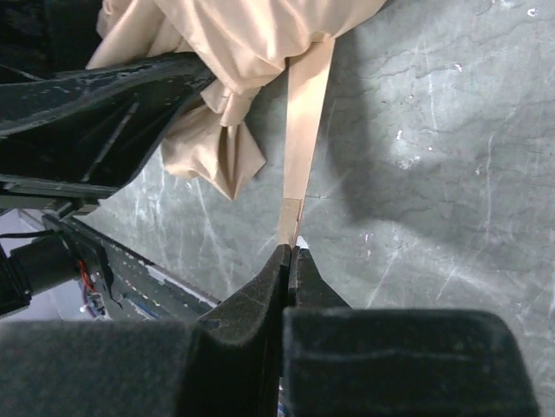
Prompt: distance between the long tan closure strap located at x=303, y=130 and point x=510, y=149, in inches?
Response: 3.2

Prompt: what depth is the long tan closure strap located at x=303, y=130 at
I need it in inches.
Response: 6.4

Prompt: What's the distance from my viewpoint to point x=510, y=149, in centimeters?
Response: 11.5

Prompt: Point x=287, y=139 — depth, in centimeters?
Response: 17.0

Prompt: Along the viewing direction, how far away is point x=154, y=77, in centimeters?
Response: 15.1

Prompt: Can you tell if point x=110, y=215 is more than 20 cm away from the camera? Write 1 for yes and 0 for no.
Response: 1

